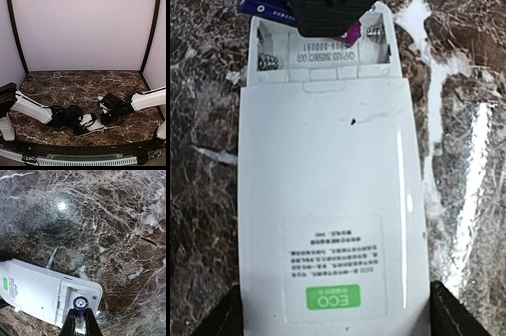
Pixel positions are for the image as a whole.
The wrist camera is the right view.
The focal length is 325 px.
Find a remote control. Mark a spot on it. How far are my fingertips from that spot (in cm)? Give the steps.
Where the fingertips would meet: pixel (339, 301), depth ≈ 9.2 cm
Remote control: pixel (325, 185), depth ≈ 9.0 cm
Ahead = object depth − fingertip depth = 9.0 − 9.2 = -0.2 cm
Right of the fingertips ≈ -0.4 cm
Down from the fingertips ≈ -3.8 cm
Distance = √(ahead² + right² + down²) = √((-0.2)² + (-0.4)² + (-3.8)²) = 3.8 cm
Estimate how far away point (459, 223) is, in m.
0.10
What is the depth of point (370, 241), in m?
0.09
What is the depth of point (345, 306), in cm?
8.0
